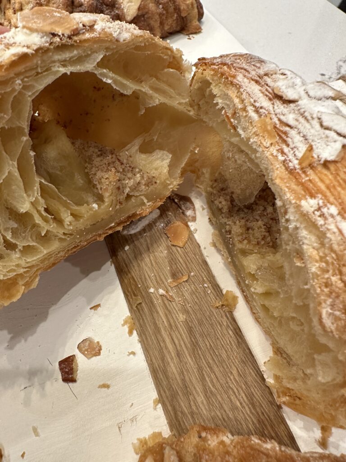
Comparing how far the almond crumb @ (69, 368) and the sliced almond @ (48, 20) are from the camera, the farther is the almond crumb.
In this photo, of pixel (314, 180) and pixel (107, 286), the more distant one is pixel (107, 286).
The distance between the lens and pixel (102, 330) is 19 cm.
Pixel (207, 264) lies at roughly 20 cm from the camera.
